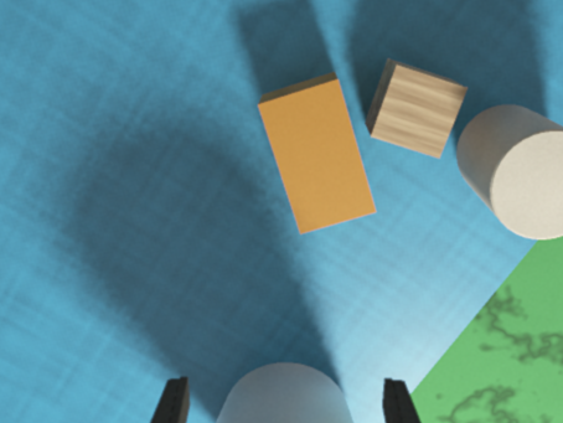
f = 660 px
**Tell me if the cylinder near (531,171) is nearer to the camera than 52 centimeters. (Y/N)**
Y

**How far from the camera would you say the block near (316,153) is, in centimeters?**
The camera is 24.1 centimeters from the block near (316,153).

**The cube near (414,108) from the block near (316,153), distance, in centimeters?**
About 3.8 centimeters, straight-line.

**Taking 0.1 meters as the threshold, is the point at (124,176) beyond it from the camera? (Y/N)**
Y

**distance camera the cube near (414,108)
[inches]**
Around 9.2 inches.

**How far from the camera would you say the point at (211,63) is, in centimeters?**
25.8 centimeters.

